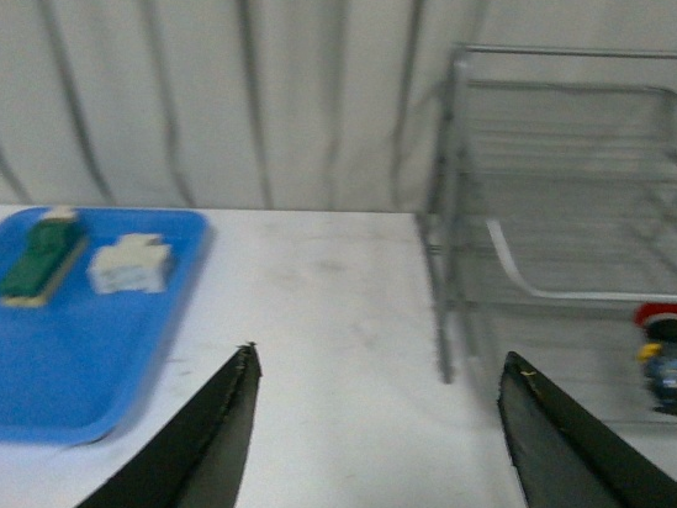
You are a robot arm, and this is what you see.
1. does point 390,326 exceed 100 cm in distance from the camera
(A) No
(B) Yes
(A)
2. How far is the white block near 128,265 from me, looking through this camera?
(A) 34.3 cm
(B) 53.8 cm
(B)
3. Which sits in front relative to the camera, point 590,427 or the green block near 41,260?
(A) the green block near 41,260
(B) point 590,427
(B)
